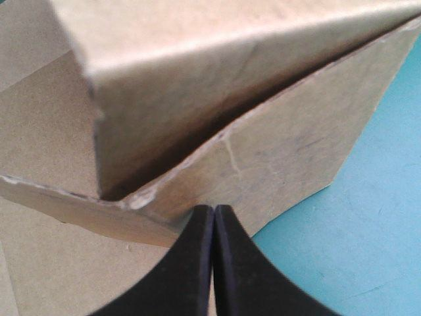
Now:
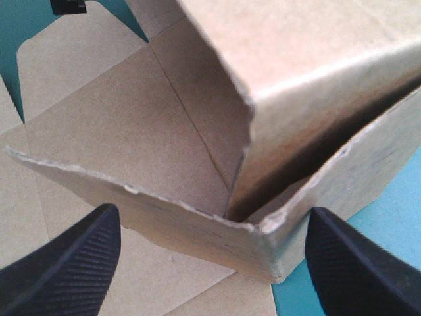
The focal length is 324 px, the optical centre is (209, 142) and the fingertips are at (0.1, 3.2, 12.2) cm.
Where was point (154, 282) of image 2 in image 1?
[110, 271]
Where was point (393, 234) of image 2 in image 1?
[344, 220]
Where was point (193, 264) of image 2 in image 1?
[151, 253]
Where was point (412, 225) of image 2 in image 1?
[362, 212]
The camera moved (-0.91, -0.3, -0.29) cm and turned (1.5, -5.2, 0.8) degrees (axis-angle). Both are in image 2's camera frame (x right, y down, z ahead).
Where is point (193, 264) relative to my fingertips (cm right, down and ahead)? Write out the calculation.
Same point in image 1: (151, 253)
Lens distortion: small
Corrected for the turn = (151, 253) rotated by (-1.5, 5.2, -0.8) degrees = (182, 262)
Shift in x = 182 - 193 = -11 px
Pixels from centre = 182 - 209 = -27 px
Depth = (focal length · move right - pixels from centre · move ahead) / shift = (324 · (-0.91) - (-27) · (-0.29)) / (-11) = (-294.84 - 7.83) / (-11) = -302.67 / (-11) = 27.5 cm
Right of the camera = (x - centre x) · depth / focal length = (193 - 209) · 27.5 / 324 = -1.4 cm
Down from the camera = (y - centre y) · depth / focal length = (264 - 142) · 27.5 / 324 = 10.4 cm
Offset = (right, down, depth) - fingertips = (-1.4, 10.4, 27.5) - (0.1, 3.2, 12.2) = (-1.5, 7.2, 15.3) cm
Between the fingers? no
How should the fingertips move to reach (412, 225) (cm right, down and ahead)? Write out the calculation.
Same point in image 1: (362, 212)
Lens distortion: small
Corrected for the turn = (362, 212) rotated by (-1.5, 5.2, -0.8) degrees = (402, 222)
Shift in x = 402 - 412 = -10 px
Pixels from centre = 402 - 209 = 193 px
Depth = (focal length · move right - pixels from centre · move ahead) / shift = (324 · (-0.91) - 193 · (-0.29)) / (-10) = (-294.84 - (-55.97)) / (-10) = -238.87 / (-10) = 23.9 cm
Right of the camera ≈ 14.8 cm
Down from the camera ≈ 6.0 cm
Offset = (right, down, depth) - fingertips = (14.8, 6.0, 23.9) - (0.1, 3.2, 12.2) = (14.7, 2.8, 11.7) cm
Between the fingers? no
